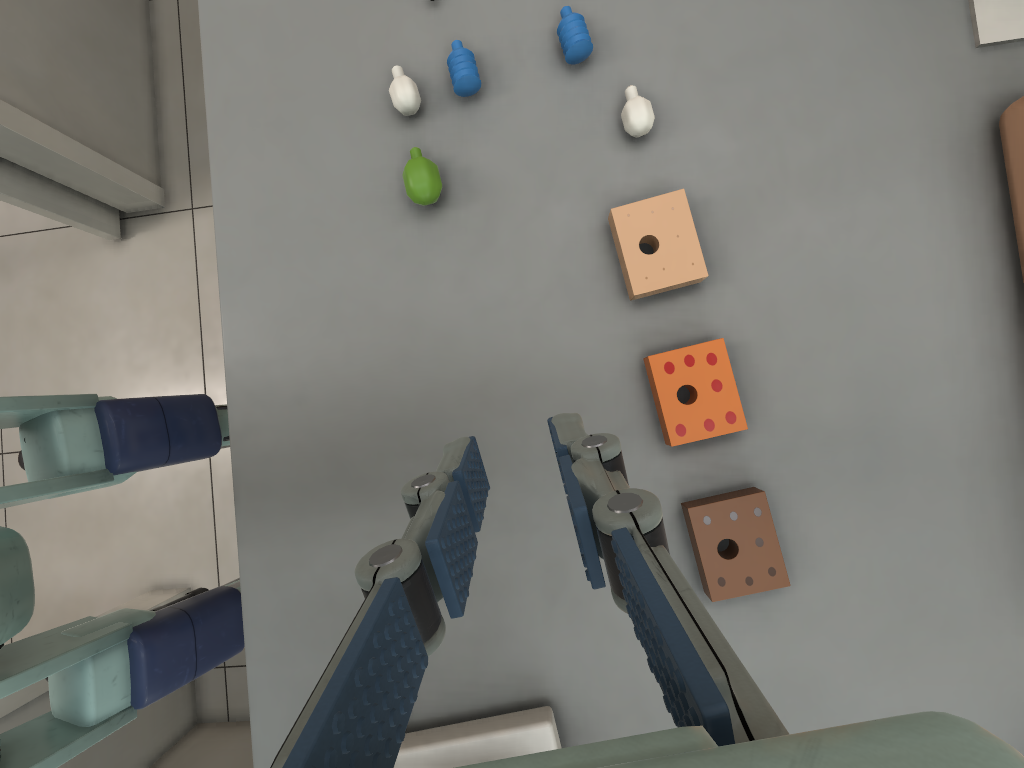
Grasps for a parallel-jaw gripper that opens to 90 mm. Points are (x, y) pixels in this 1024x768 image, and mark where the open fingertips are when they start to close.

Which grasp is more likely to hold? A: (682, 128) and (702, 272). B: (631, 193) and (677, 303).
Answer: B

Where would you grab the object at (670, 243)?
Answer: [[600, 262], [708, 233]]

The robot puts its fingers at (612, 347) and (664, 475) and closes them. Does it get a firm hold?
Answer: No

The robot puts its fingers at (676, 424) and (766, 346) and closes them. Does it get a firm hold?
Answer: No

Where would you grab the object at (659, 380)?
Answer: [[635, 405], [747, 379]]

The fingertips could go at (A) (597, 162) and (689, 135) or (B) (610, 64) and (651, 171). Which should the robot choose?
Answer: B

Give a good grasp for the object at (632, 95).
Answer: [[603, 126], [665, 106]]

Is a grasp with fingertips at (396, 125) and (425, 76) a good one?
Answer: Yes

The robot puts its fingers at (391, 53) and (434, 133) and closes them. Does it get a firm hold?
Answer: Yes

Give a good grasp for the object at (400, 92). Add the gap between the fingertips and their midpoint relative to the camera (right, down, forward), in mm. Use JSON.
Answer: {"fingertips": [[379, 99], [437, 95]], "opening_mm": 38, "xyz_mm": [-67, -185, 293]}

